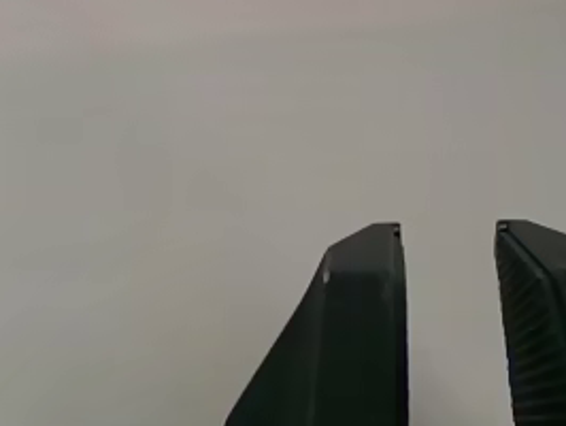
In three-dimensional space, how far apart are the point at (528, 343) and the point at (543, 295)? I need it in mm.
7 mm
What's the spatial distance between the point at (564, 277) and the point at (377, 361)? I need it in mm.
20 mm
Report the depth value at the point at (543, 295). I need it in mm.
74 mm
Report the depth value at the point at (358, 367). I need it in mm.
67 mm
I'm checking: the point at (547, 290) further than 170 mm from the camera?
No
